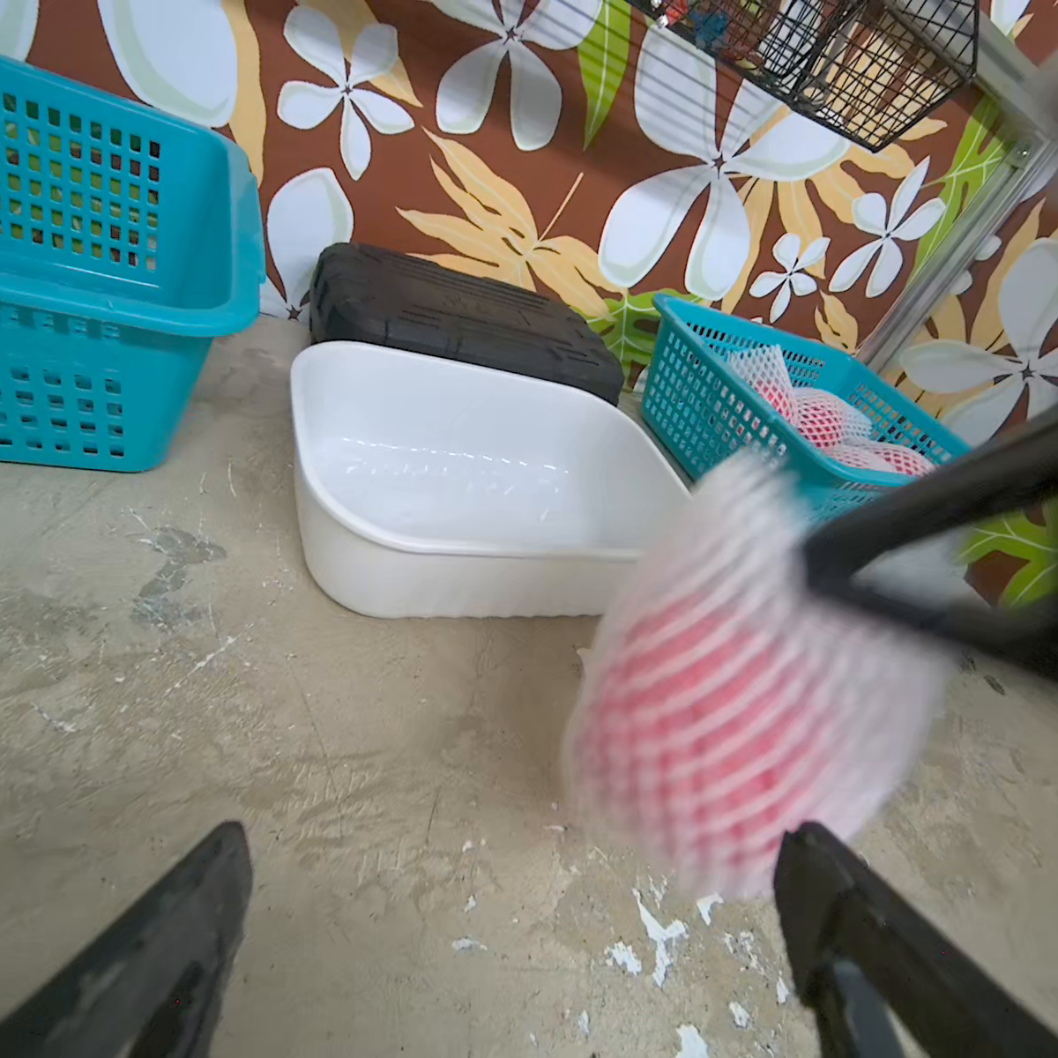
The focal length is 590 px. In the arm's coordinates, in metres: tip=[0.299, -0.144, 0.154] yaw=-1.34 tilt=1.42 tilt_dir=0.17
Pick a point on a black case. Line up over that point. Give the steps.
Black case: pixel (385, 299)
Where the gripper would land: below the image
Gap right in the image ≈ -0.075 m
Gap up in the image ≈ 0.370 m
Image right, in the arm's axes = (cos(yaw), sin(yaw)) = (cos(-1.34), sin(-1.34)) = (0.229, -0.973)
Image up, in the arm's axes = (-sin(yaw), cos(yaw)) = (0.973, 0.229)
Move = gap right × image right + gap up × image up = -0.075 × (0.229, -0.973) + 0.370 × (0.973, 0.229) = (0.343, 0.158) m
Target = tip + move = (0.299, -0.144) + (0.343, 0.158) = (0.642, 0.014) m
Length of the move = √(0.343² + 0.158²) = 0.378 m
Lined up before moving (within 0.02 m)? 0.378 ≥ 0.02, so no
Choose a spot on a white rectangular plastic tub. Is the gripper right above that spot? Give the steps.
White rectangular plastic tub: pixel (485, 494)
Where the gripper would land: below the image
Gap right in the image ≈ 0.027 m
Gap up in the image ≈ 0.296 m
Image right, in the arm's axes = (cos(yaw), sin(yaw)) = (cos(-1.34), sin(-1.34)) = (0.229, -0.973)
Image up, in the arm's axes = (-sin(yaw), cos(yaw)) = (0.973, 0.229)
Move = gap right × image right + gap up × image up = 0.027 × (0.229, -0.973) + 0.296 × (0.973, 0.229) = (0.294, 0.042) m
Target = tip + move = (0.299, -0.144) + (0.294, 0.042) = (0.593, -0.102) m
Length of the move = √(0.294² + 0.042²) = 0.297 m
Lined up (within 0.02 m)? 0.297 ≥ 0.02, so no
